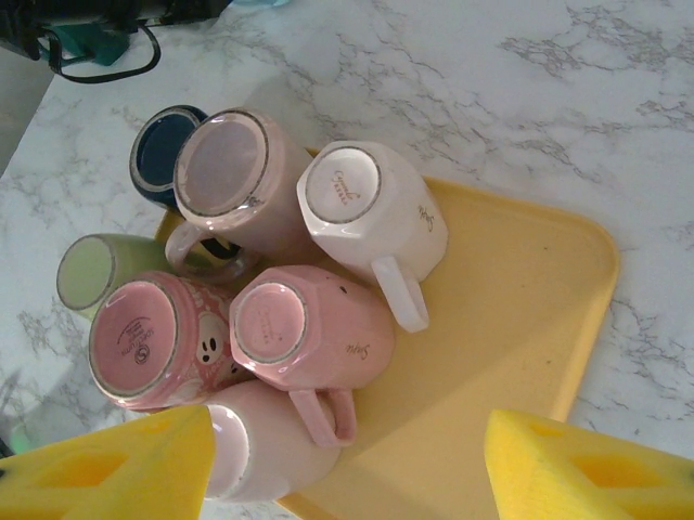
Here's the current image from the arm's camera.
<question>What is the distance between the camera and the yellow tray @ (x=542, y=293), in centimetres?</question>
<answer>29.0</answer>
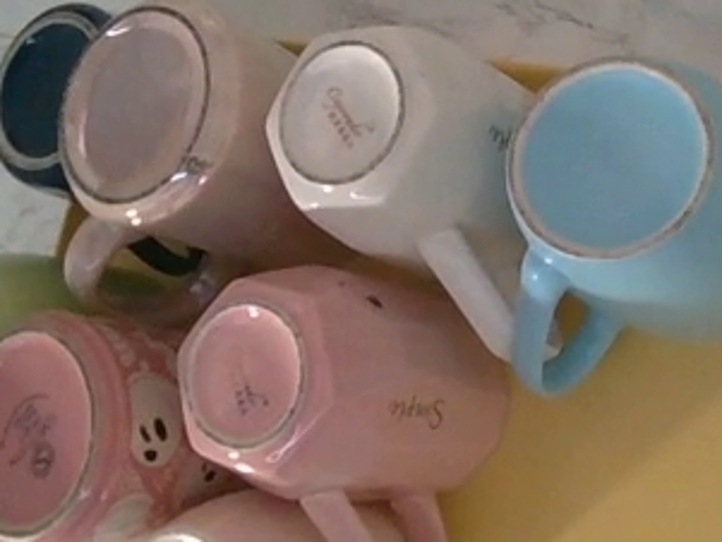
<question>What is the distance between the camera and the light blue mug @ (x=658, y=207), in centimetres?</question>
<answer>24.3</answer>
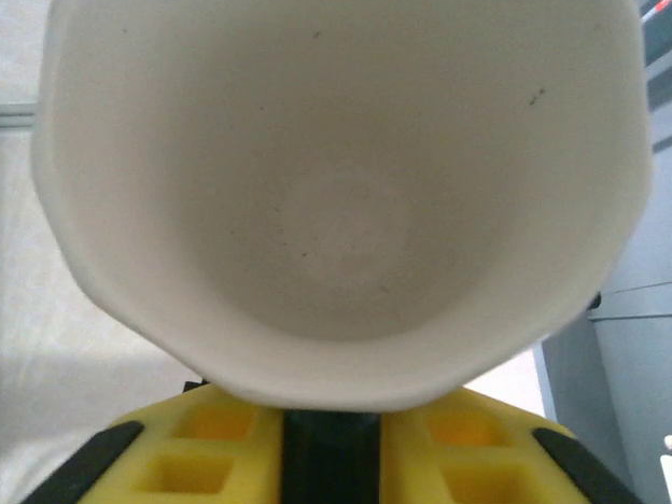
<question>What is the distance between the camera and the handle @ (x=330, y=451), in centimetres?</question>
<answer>6.7</answer>
